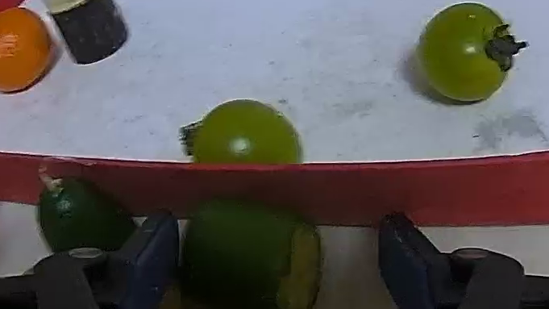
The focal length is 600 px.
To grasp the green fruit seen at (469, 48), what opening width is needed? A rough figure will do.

33 mm.

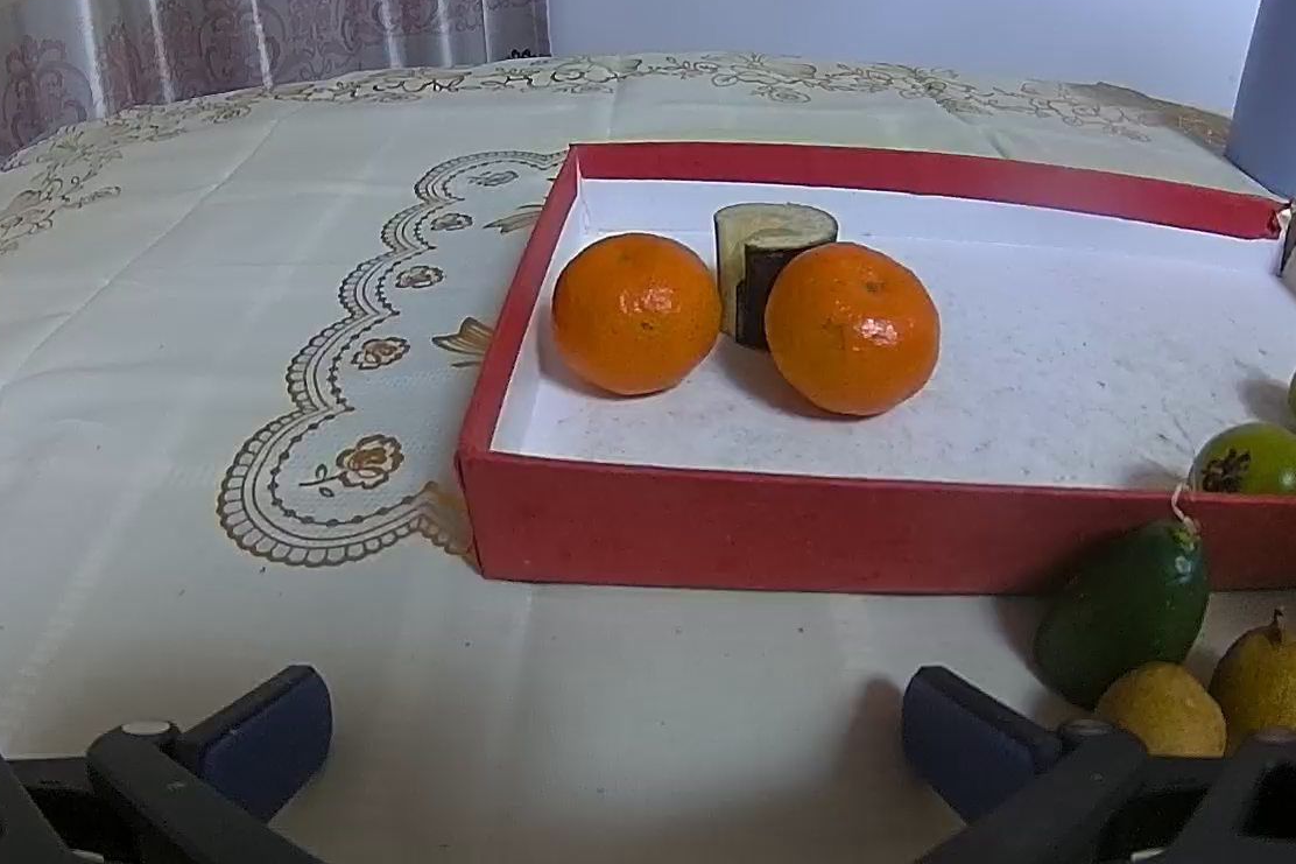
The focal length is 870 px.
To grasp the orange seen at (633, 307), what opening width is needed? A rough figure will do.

44 mm.

